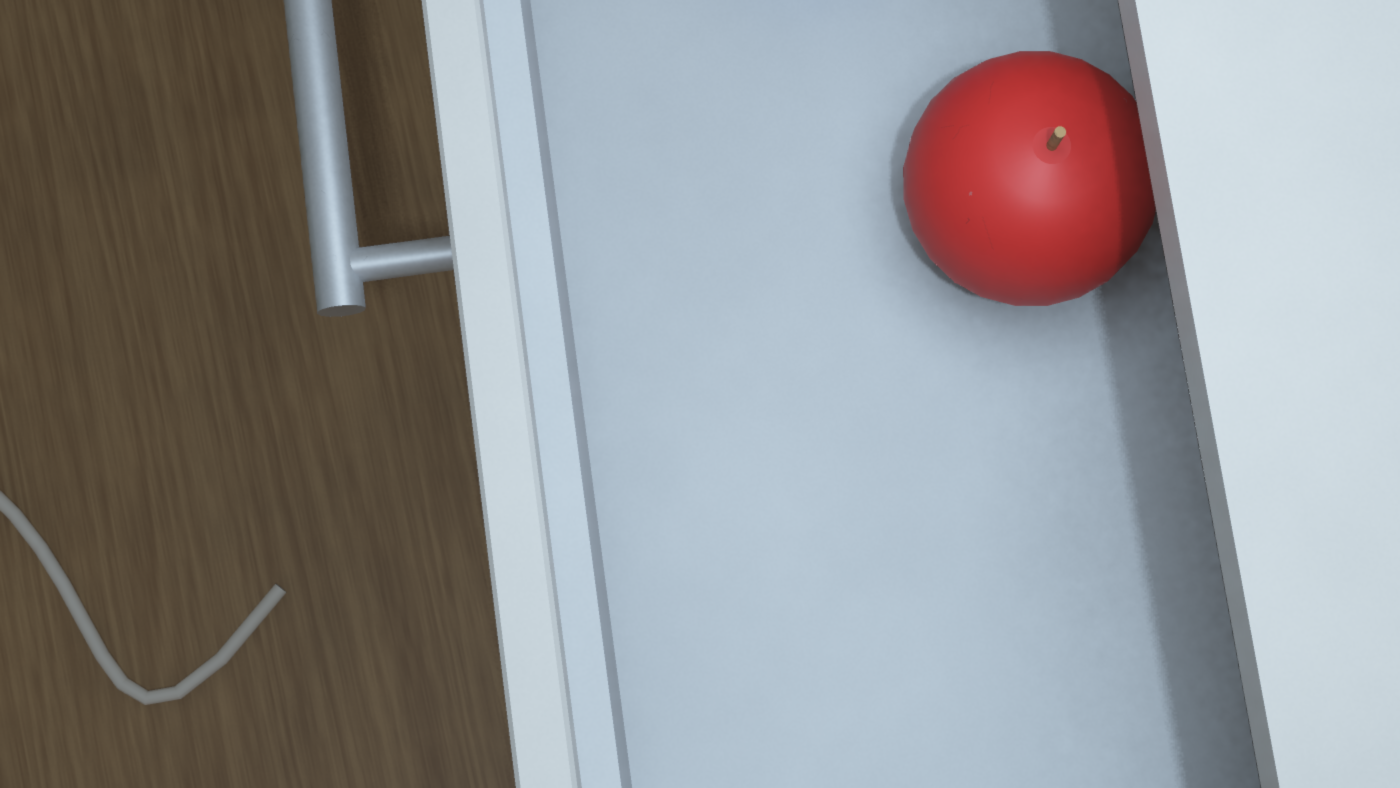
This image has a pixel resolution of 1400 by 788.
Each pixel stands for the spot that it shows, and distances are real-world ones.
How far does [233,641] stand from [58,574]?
0.250 ft

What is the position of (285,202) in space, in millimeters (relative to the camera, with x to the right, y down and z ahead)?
(-173, -80, 822)

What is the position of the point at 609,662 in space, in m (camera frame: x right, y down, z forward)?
(-0.020, 0.059, 0.430)

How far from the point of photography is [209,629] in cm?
79.2

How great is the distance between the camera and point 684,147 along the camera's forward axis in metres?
0.495

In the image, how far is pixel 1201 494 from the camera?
1.579 ft

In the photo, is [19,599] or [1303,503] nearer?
[1303,503]

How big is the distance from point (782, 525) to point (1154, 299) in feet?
0.357

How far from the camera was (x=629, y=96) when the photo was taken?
0.497 metres

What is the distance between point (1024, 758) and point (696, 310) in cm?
13.5

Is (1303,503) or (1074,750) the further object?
(1074,750)

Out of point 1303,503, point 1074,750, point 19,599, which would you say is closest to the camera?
point 1303,503

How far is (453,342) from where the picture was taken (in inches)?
31.97

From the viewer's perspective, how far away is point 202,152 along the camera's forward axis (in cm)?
82.5

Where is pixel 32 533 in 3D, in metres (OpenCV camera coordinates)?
(-0.269, 0.056, 0.793)

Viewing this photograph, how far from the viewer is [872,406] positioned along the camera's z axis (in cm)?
48.4

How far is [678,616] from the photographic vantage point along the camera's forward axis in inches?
18.72

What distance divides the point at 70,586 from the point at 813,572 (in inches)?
16.58

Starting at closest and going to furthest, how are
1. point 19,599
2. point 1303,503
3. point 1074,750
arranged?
point 1303,503 < point 1074,750 < point 19,599

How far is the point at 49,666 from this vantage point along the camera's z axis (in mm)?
789

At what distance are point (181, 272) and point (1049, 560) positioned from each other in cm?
46.1

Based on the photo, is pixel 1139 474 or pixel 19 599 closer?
pixel 1139 474

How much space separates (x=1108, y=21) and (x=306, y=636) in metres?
0.436
